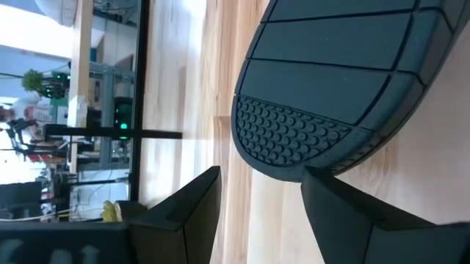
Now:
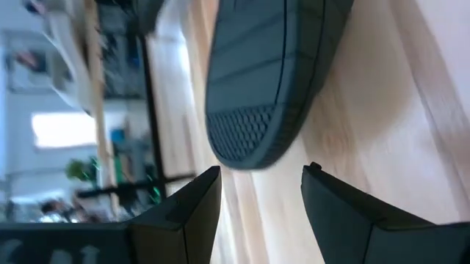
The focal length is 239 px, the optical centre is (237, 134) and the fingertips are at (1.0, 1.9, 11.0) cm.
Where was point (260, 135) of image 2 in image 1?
[315, 151]
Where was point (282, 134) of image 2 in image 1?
[346, 161]
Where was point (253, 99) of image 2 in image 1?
[320, 106]
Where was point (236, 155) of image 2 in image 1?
[267, 158]
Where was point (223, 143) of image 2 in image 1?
[253, 138]
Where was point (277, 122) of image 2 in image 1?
[349, 148]
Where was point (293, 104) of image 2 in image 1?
[378, 136]
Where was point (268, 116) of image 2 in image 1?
[337, 135]
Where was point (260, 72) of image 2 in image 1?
[344, 75]
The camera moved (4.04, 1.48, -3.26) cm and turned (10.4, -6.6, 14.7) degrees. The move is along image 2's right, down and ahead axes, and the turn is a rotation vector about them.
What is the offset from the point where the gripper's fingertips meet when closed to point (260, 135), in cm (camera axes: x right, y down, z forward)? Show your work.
Match in image 1: (315, 151)
Lens distortion: small
Without the rotation = (315, 151) rotated by (-10.4, 6.6, -14.7) degrees = (356, 171)
Parallax in x = 356 - 260 = 96 px
Pixels from centre = 356 - 237 = 119 px
Depth = (focal length · move right - pixels from centre · move ahead) / parallax = (239 · 4.04 - 119 · (-3.26)) / 96 = (965.56 - (-387.94)) / 96 = 1353.5 / 96 = 14.1 cm
Right of the camera = (x - centre x) · depth / focal length = (260 - 237) · 14.1 / 239 = 1.4 cm
Down from the camera = (y - centre y) · depth / focal length = (135 - 134) · 14.1 / 239 = 0.1 cm
Offset = (right, down, depth) - fingertips = (1.4, 0.1, 14.1) - (1.0, 1.9, 11.0) = (0.4, -1.8, 3.1) cm
Between the fingers? no
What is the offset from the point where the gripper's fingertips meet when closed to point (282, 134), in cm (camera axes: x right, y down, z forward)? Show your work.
Match in image 1: (346, 161)
Lens distortion: small
Without the rotation = (346, 161) rotated by (-10.4, 6.6, -14.7) degrees = (394, 174)
Parallax in x = 394 - 282 = 112 px
Pixels from centre = 394 - 237 = 157 px
Depth = (focal length · move right - pixels from centre · move ahead) / parallax = (239 · 4.04 - 157 · (-3.26)) / 112 = (965.56 - (-511.82)) / 112 = 1477.38 / 112 = 13.2 cm
Right of the camera = (x - centre x) · depth / focal length = (282 - 237) · 13.2 / 239 = 2.5 cm
Down from the camera = (y - centre y) · depth / focal length = (134 - 134) · 13.2 / 239 = 0.0 cm
Offset = (right, down, depth) - fingertips = (2.5, 0.0, 13.2) - (1.0, 1.9, 11.0) = (1.5, -1.9, 2.2) cm
Between the fingers? no
